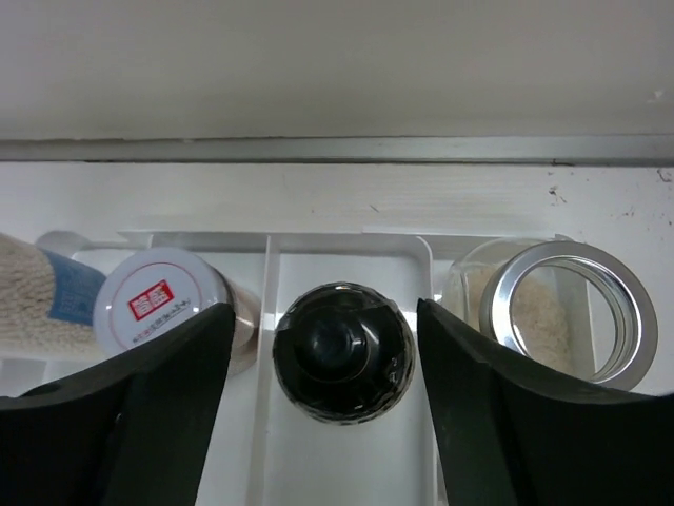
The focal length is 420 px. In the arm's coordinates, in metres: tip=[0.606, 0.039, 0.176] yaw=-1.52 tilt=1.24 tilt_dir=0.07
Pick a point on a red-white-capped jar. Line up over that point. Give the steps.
Red-white-capped jar: pixel (160, 287)
Spot straight below the gripper: (328, 318)
Offset right in the picture ~ -0.081 m
Offset up in the picture ~ 0.021 m
Picture right, in the arm's axes = (cos(yaw), sin(yaw)) = (cos(-1.52), sin(-1.52)) = (0.051, -0.999)
Picture up, in the arm's axes = (-sin(yaw), cos(yaw)) = (0.999, 0.051)
Move = offset right * picture right + offset up * picture up = -0.081 * (0.051, -0.999) + 0.021 * (0.999, 0.051) = (0.017, 0.082) m
Goal = tip + move = (0.606, 0.039) + (0.017, 0.082) = (0.623, 0.121) m
Length of the move = sqrt(0.017**2 + 0.082**2) = 0.084 m
Already lined up (within 0.02 m)? 0.084 >= 0.02, so no
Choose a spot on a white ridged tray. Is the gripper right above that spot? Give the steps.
White ridged tray: pixel (272, 455)
Spot straight below the gripper: (328, 318)
Offset right in the picture ~ -0.045 m
Offset up in the picture ~ -0.060 m
Picture right, in the arm's axes = (cos(yaw), sin(yaw)) = (cos(-1.52), sin(-1.52)) = (0.051, -0.999)
Picture up, in the arm's axes = (-sin(yaw), cos(yaw)) = (0.999, 0.051)
Move = offset right * picture right + offset up * picture up = -0.045 * (0.051, -0.999) + (-0.060) * (0.999, 0.051) = (-0.062, 0.042) m
Goal = tip + move = (0.606, 0.039) + (-0.062, 0.042) = (0.544, 0.081) m
Length of the move = sqrt((-0.062)**2 + 0.042**2) = 0.075 m
Lined up (within 0.02 m)? 0.075 >= 0.02, so no
